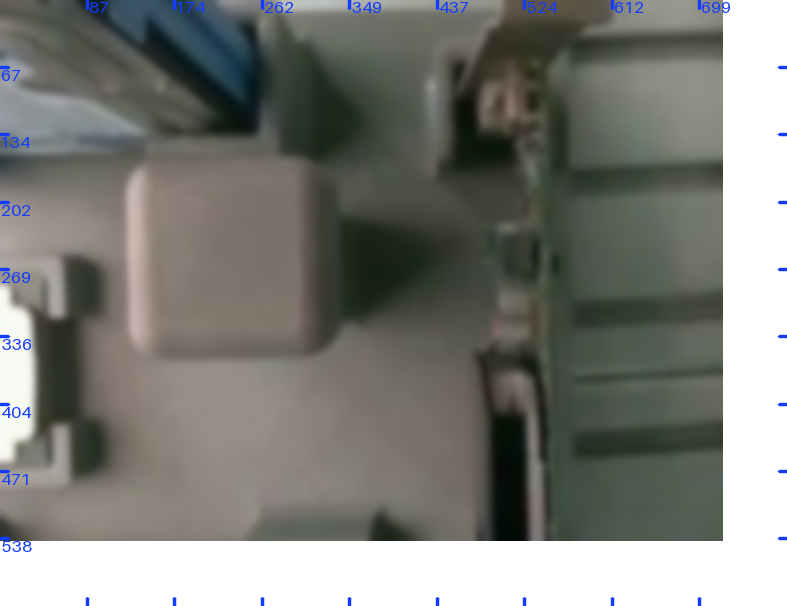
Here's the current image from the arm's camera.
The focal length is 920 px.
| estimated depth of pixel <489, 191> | 27.0 cm |
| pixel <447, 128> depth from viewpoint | 23.5 cm |
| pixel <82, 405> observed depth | 27.9 cm |
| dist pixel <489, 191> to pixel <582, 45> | 5.3 cm |
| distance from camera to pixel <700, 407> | 26.7 cm |
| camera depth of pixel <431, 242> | 27.2 cm |
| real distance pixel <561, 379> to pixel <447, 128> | 8.2 cm |
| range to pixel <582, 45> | 27.3 cm |
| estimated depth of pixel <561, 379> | 26.3 cm |
